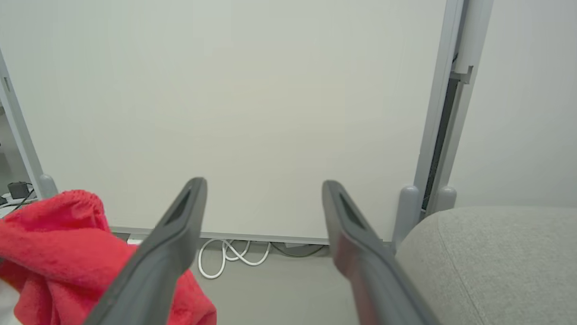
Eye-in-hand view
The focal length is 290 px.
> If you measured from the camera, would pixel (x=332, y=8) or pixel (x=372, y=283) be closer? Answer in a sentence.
Depth-wise, of pixel (x=332, y=8) and pixel (x=372, y=283), the nearer is pixel (x=372, y=283).
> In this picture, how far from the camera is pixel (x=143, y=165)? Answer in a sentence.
Relative to the camera, pixel (x=143, y=165) sits at a depth of 723 millimeters.
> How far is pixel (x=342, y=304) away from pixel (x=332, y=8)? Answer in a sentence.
The 3D distance between pixel (x=342, y=304) and pixel (x=332, y=8) comes to 633 millimeters.
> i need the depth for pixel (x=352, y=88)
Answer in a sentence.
The distance from the camera to pixel (x=352, y=88) is 613 millimeters.
